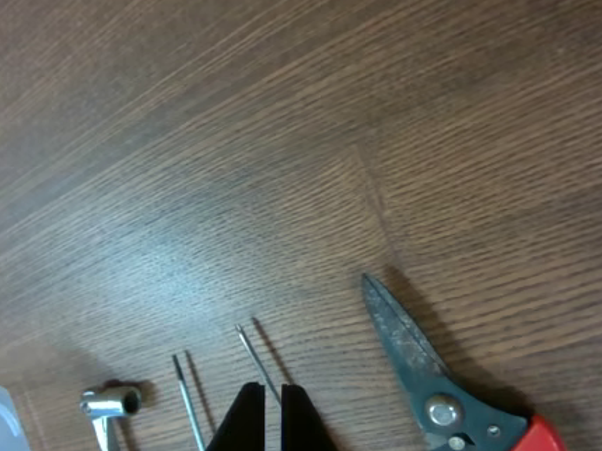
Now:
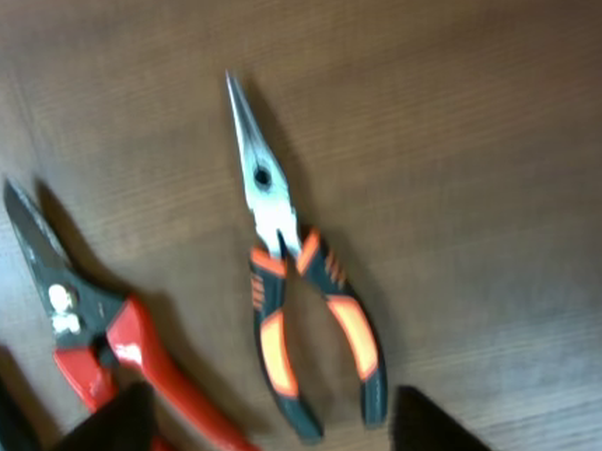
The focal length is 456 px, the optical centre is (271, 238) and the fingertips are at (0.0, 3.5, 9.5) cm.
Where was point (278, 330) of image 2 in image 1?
out of view
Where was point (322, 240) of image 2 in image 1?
out of view
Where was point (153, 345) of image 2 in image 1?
out of view
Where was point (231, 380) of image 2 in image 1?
out of view
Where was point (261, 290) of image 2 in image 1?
out of view
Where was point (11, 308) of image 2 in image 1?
[362, 413]
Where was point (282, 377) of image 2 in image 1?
out of view
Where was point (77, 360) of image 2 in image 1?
out of view
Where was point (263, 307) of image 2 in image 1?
out of view
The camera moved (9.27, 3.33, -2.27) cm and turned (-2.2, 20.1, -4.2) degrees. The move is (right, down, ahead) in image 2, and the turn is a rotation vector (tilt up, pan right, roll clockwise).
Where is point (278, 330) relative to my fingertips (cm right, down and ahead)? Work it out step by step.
Match in image 1: out of view, so can't triangulate
Depth by eye ≈ 19.8 cm
Right of the camera = (x - centre x) * depth / focal length = (278 - 271) * 19.8 / 456 = 0.3 cm
Down from the camera = (y - centre y) * depth / focal length = (330 - 238) * 19.8 / 456 = 4.0 cm
From the fingertips = (right, down, depth) - fingertips = (0.3, 4.0, 19.8) - (0.0, 3.5, 9.5) = (0.3, 0.5, 10.3) cm
Would the fingertips close on that exact spot? no
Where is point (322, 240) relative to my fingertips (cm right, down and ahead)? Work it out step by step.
Match in image 1: out of view, so can't triangulate
Depth by eye ≈ 19.7 cm
Right of the camera = (x - centre x) * depth / focal length = (322 - 271) * 19.7 / 456 = 2.2 cm
Down from the camera = (y - centre y) * depth / focal length = (240 - 238) * 19.7 / 456 = 0.1 cm
From the fingertips = (right, down, depth) - fingertips = (2.2, 0.1, 19.7) - (0.0, 3.5, 9.5) = (2.2, -3.4, 10.2) cm
Would the fingertips close on that exact spot? no
